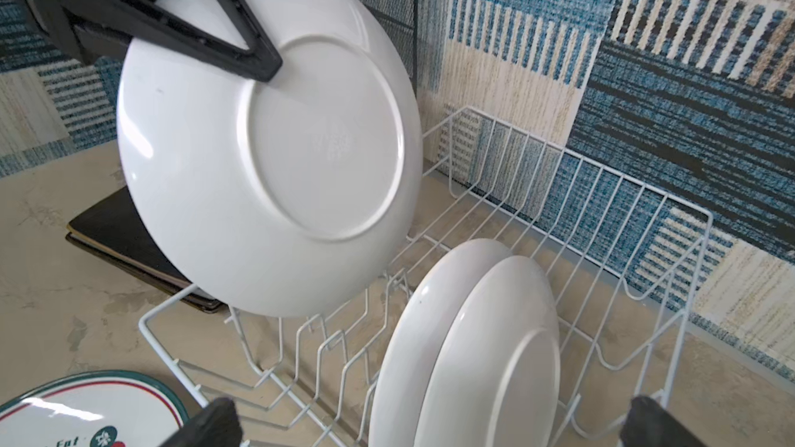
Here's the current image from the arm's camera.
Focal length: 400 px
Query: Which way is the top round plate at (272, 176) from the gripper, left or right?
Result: Left
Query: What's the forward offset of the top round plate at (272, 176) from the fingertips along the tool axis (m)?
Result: 0.124 metres
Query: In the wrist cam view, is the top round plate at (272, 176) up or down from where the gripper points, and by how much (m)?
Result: 0.007 metres up
